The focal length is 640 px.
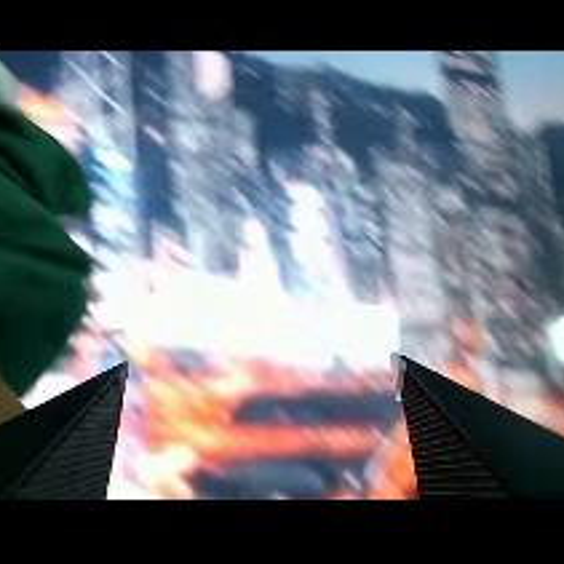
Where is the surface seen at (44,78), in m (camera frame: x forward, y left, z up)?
(0.430, 0.161, 0.138)

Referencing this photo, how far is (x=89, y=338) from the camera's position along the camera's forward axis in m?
0.402

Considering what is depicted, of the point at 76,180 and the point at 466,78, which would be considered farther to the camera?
the point at 466,78

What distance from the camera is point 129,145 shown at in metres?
0.442

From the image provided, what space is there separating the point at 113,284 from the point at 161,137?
11.3 centimetres

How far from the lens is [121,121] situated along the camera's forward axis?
444 millimetres

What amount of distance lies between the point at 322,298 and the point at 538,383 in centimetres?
20.2

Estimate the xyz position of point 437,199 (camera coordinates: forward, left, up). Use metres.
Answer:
(0.532, -0.127, 0.068)

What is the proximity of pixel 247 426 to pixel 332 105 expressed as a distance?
0.261 metres

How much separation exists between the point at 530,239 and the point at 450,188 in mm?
87

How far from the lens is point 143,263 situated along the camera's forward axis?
427mm

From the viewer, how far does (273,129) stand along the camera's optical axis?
0.489 m

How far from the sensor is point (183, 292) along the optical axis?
433 millimetres

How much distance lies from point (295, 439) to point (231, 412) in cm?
5.0

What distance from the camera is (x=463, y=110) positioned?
56.7cm

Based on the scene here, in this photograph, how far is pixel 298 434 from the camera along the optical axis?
0.443 meters

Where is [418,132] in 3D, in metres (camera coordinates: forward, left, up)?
(0.542, -0.114, 0.125)

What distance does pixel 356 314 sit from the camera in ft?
1.577

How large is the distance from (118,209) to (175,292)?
67 mm
